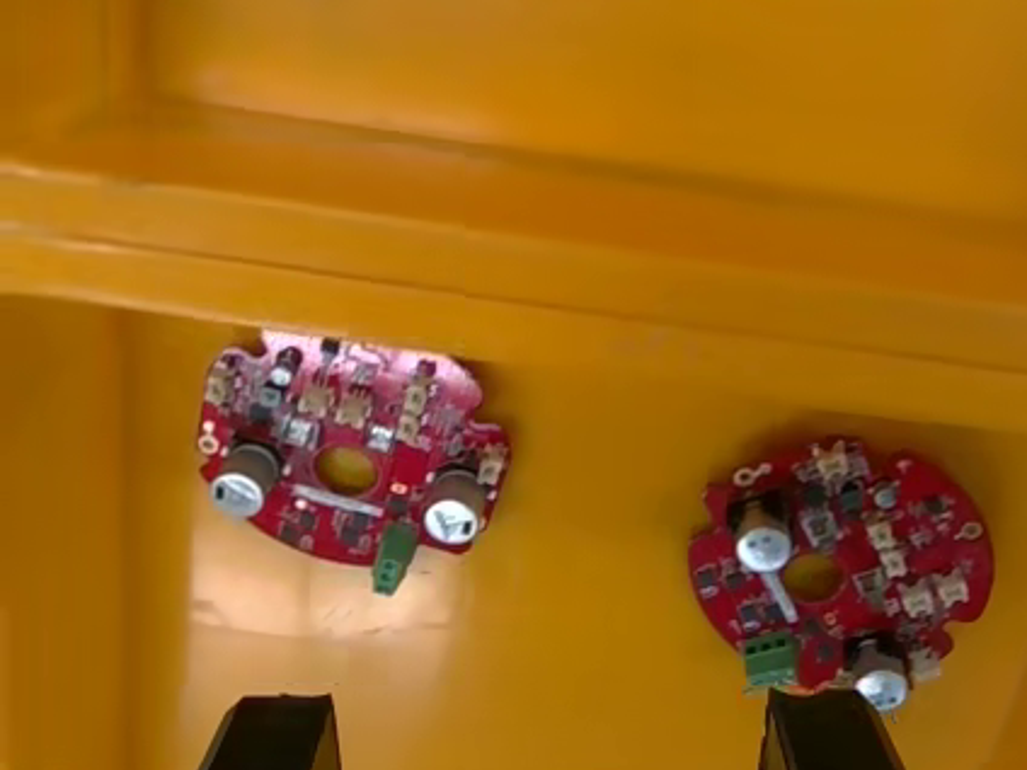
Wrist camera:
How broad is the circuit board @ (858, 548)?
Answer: around 4 inches
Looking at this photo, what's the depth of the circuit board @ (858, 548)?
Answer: around 11 inches
